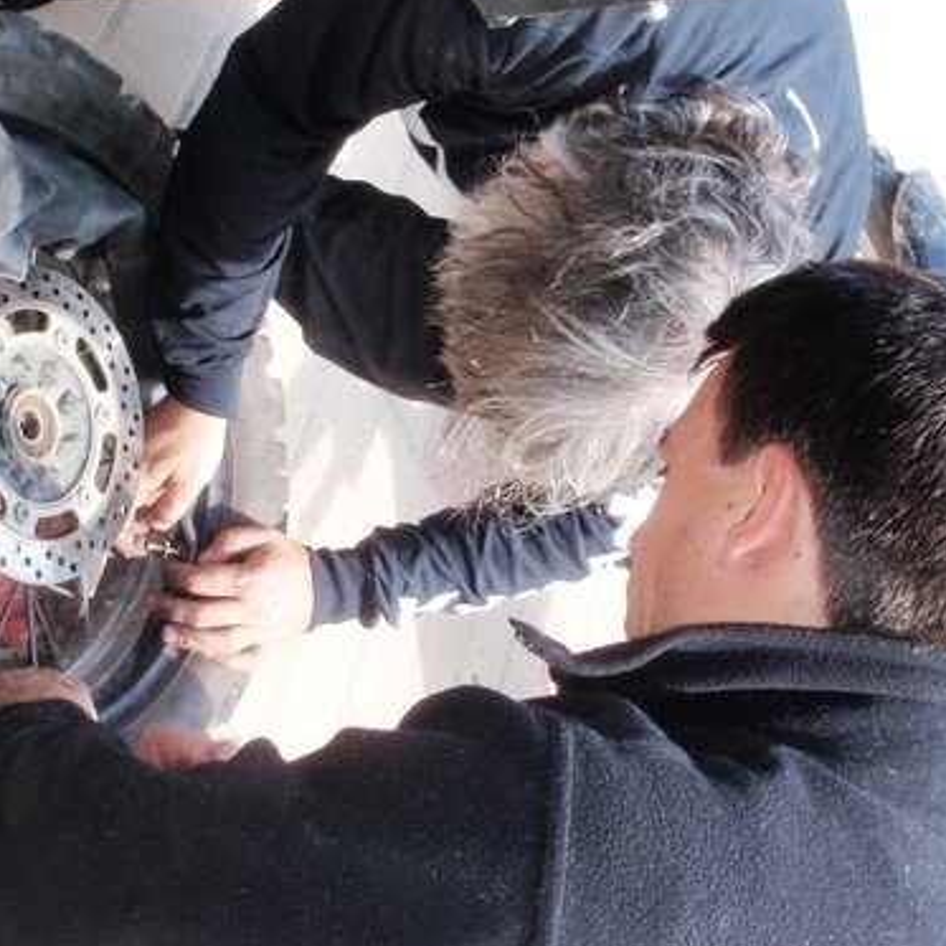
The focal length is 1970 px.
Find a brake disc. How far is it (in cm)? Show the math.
Position in the image: (34, 427)
Edges: (29, 270), (46, 584)
Size in pixels = √((46 − 29)² + (584 − 270)²) = 314 px
Real size ≈ 24.0 cm
Depth = focal length × real size ÷ size in pixels = 1970 × 24.0 ÷ 314 = 150.6 cm
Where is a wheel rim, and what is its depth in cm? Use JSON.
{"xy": [74, 483], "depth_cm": 152.5}
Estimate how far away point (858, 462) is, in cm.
124.3
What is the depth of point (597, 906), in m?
1.07
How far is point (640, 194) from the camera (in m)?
1.34
